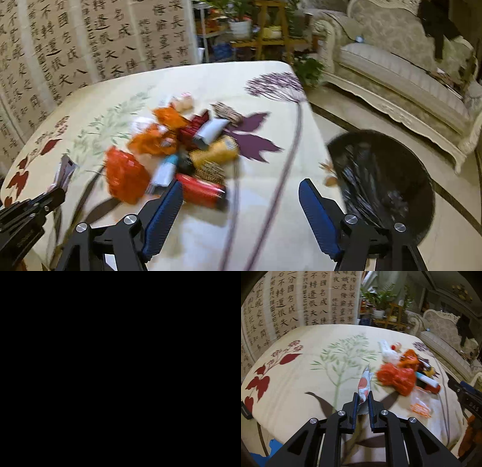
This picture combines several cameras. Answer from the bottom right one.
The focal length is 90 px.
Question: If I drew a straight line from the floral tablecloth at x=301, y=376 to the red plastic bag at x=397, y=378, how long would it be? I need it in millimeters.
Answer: ~209 millimeters

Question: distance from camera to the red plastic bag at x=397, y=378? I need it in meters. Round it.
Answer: ~0.17 meters

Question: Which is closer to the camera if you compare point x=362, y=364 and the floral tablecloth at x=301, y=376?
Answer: the floral tablecloth at x=301, y=376

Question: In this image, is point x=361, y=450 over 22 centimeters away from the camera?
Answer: no

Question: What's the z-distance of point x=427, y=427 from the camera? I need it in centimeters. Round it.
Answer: ~12 centimeters

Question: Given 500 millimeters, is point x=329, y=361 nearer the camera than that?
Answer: yes

